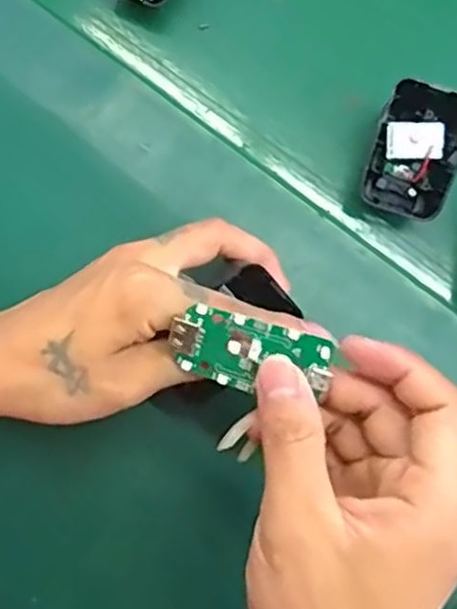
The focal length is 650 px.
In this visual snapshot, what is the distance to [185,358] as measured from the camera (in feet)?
0.93

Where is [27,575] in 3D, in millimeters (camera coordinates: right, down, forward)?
(-100, 128, 340)

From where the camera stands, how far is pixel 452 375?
1.203ft

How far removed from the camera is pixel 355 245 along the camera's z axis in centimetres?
36.4

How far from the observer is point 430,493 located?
25.1 cm

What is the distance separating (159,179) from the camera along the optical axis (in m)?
0.35

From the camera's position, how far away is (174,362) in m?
0.29

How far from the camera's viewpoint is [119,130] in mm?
352

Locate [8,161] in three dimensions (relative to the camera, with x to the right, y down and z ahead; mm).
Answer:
(-122, -79, 344)

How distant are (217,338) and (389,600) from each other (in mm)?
103

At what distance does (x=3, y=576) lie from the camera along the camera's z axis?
338 millimetres

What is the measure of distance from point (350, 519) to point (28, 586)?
0.17 meters

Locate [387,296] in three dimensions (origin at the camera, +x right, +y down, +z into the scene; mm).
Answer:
(81, -8, 364)

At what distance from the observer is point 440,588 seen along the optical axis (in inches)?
10.02

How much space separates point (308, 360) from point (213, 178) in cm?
12.4
